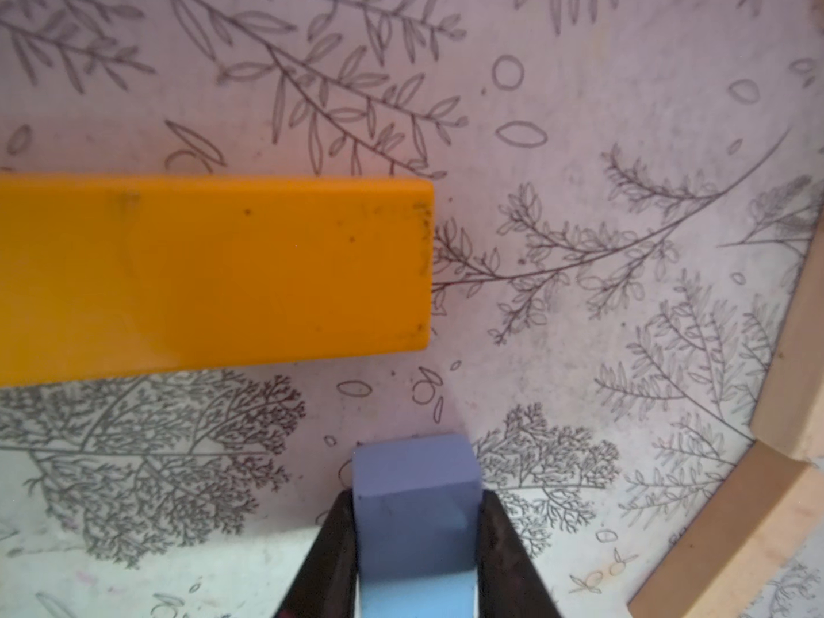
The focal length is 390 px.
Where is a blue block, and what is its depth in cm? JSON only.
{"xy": [415, 484], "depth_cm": 8.0}
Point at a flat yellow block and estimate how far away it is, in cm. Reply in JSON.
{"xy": [152, 275], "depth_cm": 5.8}
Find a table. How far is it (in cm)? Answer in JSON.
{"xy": [629, 78], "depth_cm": 7.7}
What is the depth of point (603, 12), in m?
0.072
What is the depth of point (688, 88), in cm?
8.1
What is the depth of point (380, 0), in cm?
6.4
